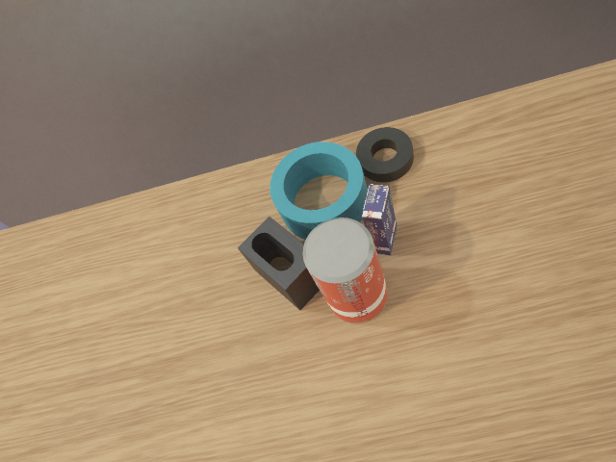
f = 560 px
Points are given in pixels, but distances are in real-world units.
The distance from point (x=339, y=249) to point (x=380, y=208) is 7.5 cm.
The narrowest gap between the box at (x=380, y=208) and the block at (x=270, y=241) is 5.6 cm.
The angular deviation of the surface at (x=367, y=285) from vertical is 0°.
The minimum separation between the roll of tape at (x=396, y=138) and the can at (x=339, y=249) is 11.2 cm.
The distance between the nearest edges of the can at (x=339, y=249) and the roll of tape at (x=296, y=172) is 4.1 cm.
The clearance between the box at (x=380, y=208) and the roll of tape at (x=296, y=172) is 2.1 cm.
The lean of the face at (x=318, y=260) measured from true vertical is 90°.
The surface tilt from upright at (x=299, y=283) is 1°.
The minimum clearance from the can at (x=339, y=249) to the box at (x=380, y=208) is 1.9 cm.
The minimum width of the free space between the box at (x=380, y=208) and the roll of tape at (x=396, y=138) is 5.7 cm.
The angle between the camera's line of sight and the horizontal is 59°.
